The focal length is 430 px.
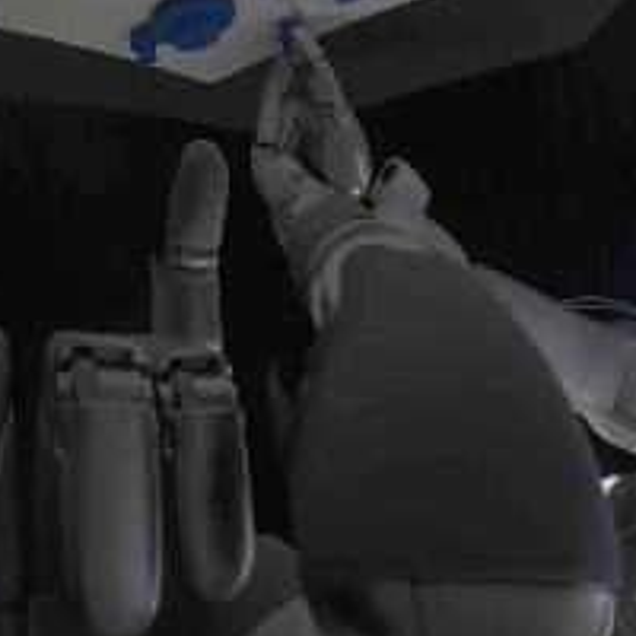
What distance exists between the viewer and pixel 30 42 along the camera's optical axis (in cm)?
23.1

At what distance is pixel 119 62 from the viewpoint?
31.8cm

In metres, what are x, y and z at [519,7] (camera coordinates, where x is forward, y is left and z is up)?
(0.425, -0.246, 0.283)

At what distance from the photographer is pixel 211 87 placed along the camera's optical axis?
45.8 cm

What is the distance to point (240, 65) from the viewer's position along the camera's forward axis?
41.4cm

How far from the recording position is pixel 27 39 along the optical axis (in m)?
0.224

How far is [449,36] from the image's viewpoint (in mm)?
488

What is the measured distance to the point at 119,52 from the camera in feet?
0.956

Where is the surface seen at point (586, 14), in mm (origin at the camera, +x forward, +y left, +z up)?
(467, -377, 317)

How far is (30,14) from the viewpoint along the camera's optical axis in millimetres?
194

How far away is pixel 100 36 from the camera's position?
0.841 feet
